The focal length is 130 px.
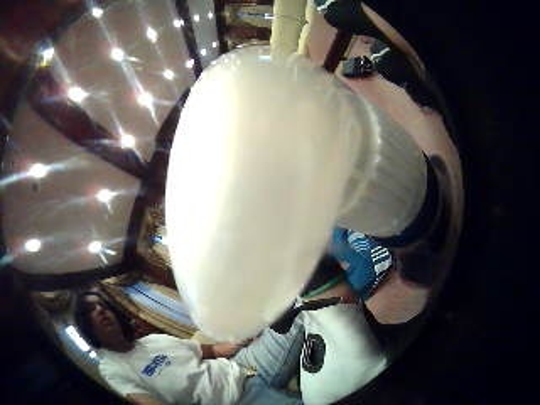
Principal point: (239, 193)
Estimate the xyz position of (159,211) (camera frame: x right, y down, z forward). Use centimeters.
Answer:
(-246.0, 55.9, 360.7)

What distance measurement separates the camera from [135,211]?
3534 mm

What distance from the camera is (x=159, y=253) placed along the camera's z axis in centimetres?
338.1

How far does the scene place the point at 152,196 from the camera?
3667 mm

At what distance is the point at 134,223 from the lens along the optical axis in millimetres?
3475

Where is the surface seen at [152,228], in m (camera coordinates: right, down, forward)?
(-2.691, 1.090, 3.506)

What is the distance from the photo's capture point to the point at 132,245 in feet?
11.01

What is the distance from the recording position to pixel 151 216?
11.702 feet

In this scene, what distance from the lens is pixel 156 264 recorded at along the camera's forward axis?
3312 millimetres

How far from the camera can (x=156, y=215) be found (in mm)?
3585

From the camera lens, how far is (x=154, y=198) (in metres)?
3.67
